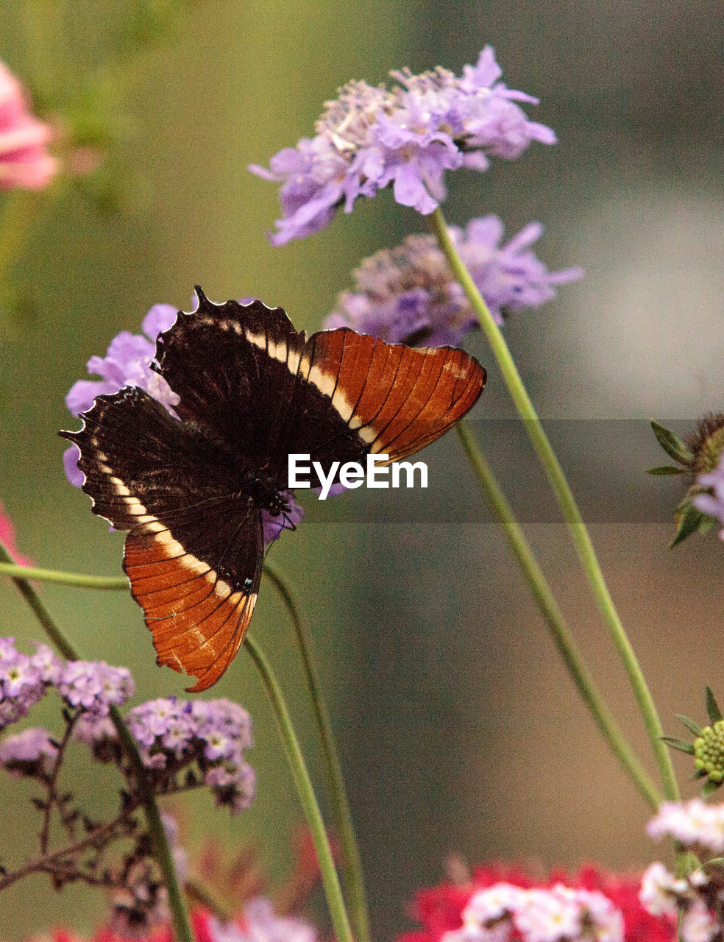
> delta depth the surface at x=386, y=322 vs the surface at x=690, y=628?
48 mm
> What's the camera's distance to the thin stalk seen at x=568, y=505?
223 mm
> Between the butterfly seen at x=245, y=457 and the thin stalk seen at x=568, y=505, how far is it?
53 mm
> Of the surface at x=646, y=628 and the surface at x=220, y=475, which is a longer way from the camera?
the surface at x=646, y=628
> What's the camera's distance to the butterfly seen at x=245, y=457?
208 mm
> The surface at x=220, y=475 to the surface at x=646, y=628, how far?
87 mm
